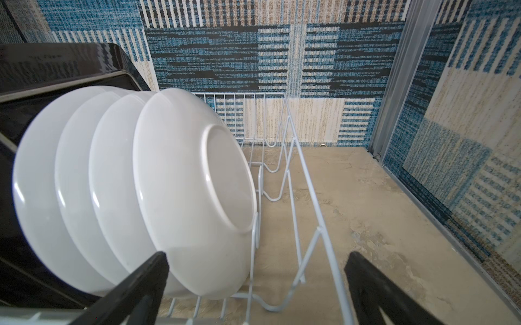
Query: How far laterally do the gripper fingers have to travel to be aligned with the racked round white plate near (71, 165)? Give it in cm. Digits only. Use signs: + is left.
Result: 12.0
Query: In the gripper frame, what's the up/down move from the current aim to the racked round white plate near (71, 165)? Give it in cm. Digits only. Positive means up.
Result: 3.3
Query: How far is it, along the gripper's heading, from the fingertips to the racked round white plate near (71, 165)? Give it in cm. Digits only.
Result: 4.0
